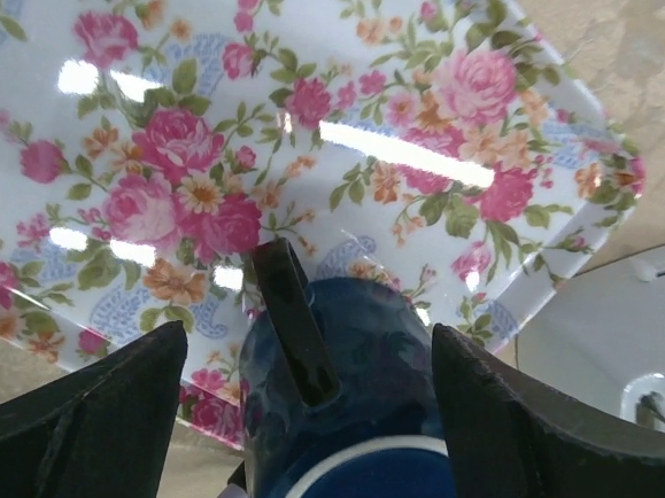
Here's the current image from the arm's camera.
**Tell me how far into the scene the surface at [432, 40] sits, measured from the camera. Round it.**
7 inches

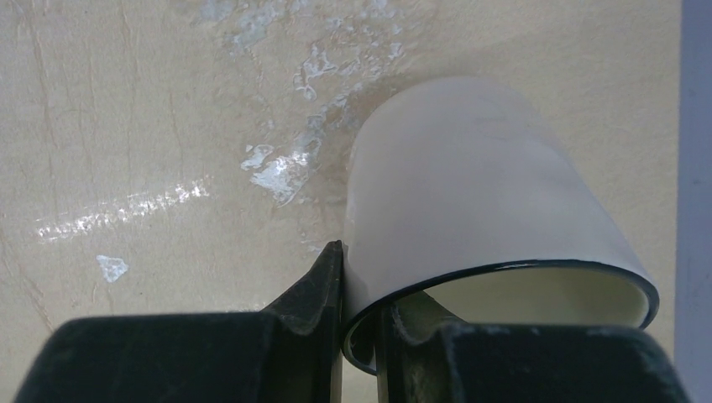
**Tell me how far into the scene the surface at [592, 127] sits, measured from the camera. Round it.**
8 inches

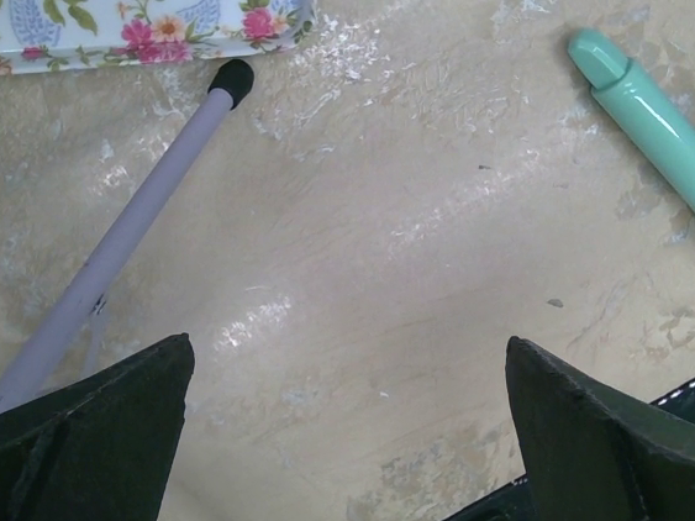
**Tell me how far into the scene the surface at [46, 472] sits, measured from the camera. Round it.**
3 inches

